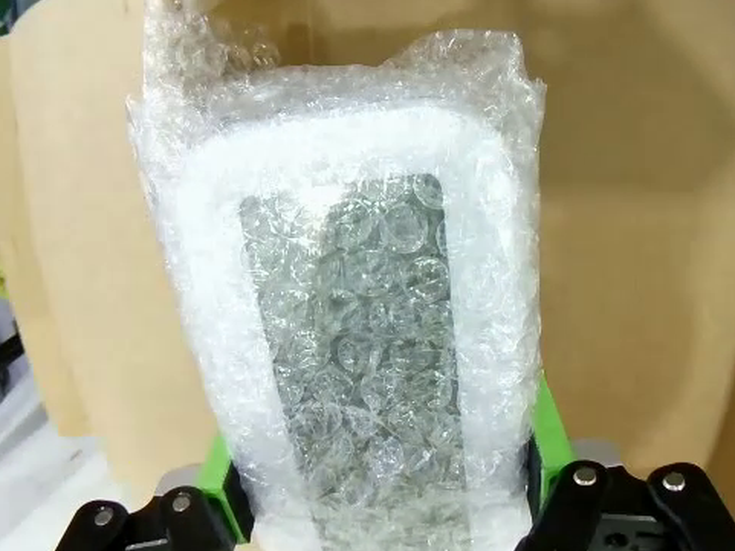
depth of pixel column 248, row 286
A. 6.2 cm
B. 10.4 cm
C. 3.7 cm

B

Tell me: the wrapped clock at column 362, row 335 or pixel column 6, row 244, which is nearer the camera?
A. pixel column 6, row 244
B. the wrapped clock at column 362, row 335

B

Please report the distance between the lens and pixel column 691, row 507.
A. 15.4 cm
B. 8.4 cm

B

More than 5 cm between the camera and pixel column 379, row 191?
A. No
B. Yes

B

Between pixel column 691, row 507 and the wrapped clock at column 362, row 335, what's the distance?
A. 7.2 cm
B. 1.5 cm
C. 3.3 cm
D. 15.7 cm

A

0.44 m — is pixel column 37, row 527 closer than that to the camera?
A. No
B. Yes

A

